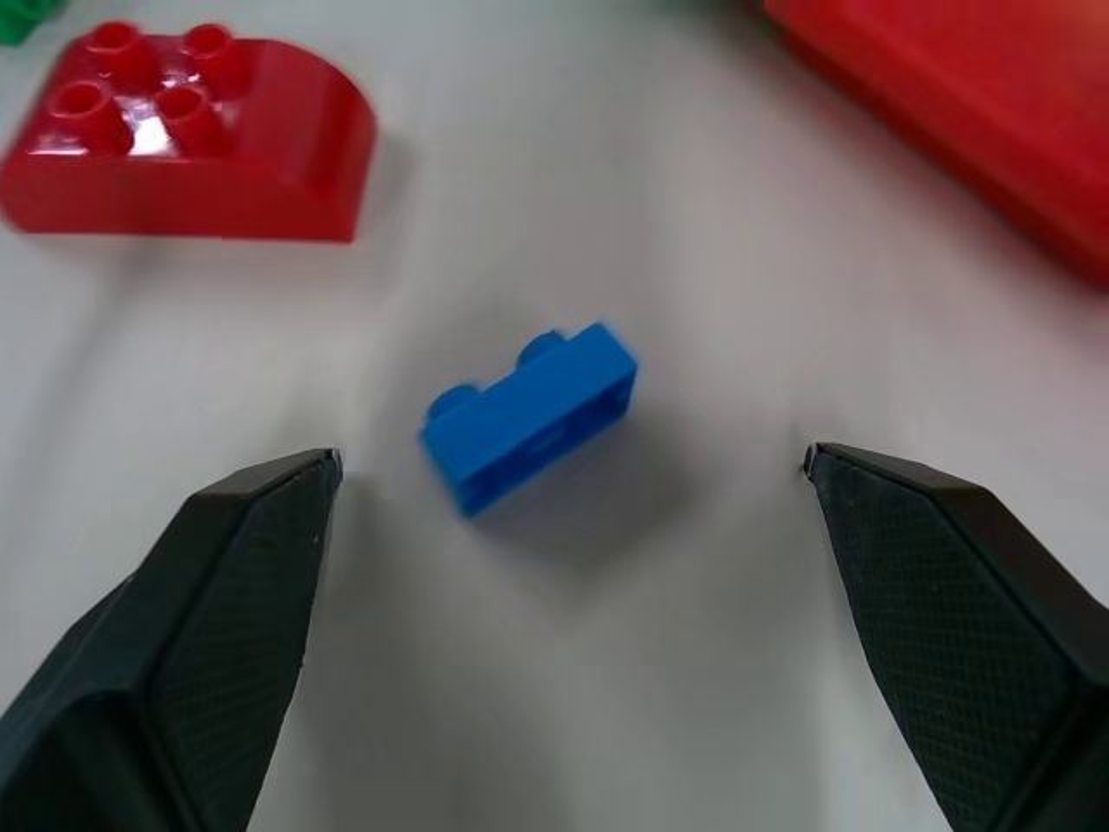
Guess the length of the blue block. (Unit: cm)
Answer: Around 3.1 centimeters, longest side.
